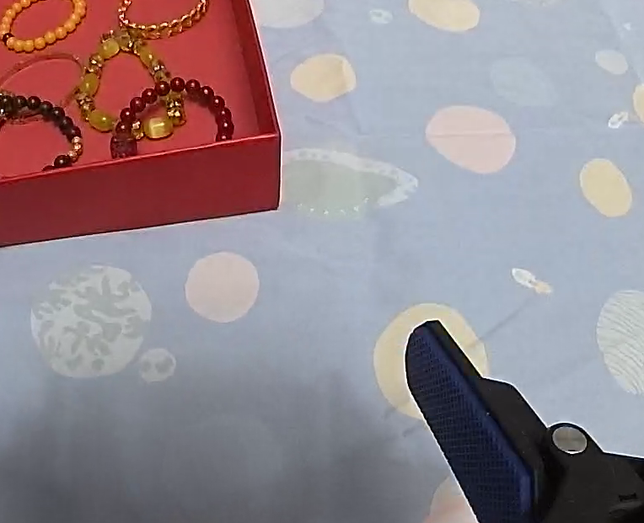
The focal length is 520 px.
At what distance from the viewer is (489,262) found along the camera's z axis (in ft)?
0.726

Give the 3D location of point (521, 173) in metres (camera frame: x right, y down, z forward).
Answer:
(0.100, -0.039, 0.244)

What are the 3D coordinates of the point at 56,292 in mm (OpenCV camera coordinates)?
(-110, 16, 199)

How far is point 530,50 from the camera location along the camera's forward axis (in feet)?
0.944

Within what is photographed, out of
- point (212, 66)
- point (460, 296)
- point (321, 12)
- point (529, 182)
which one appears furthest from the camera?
point (321, 12)

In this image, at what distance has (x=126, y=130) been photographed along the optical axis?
227 mm

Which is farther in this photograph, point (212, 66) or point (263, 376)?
point (212, 66)

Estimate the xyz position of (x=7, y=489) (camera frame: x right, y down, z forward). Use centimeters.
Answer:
(-11.3, 9.3, 16.0)

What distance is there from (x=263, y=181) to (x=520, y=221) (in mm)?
120

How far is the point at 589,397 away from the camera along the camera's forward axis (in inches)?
7.70

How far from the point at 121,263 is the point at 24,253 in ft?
0.156

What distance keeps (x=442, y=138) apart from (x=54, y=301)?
19.5 cm

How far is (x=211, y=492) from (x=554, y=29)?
0.328 m

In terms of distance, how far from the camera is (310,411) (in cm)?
18.8

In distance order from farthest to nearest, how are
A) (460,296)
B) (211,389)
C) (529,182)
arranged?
(529,182) → (460,296) → (211,389)

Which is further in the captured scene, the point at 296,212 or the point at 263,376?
the point at 296,212

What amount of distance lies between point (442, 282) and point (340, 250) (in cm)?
4.5

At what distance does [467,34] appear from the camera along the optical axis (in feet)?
0.950

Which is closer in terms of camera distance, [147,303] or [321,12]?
[147,303]

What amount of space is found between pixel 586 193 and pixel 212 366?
0.641 ft

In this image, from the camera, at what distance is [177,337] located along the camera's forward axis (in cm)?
19.7

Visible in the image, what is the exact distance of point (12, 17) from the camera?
274mm

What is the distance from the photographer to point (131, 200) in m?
0.195
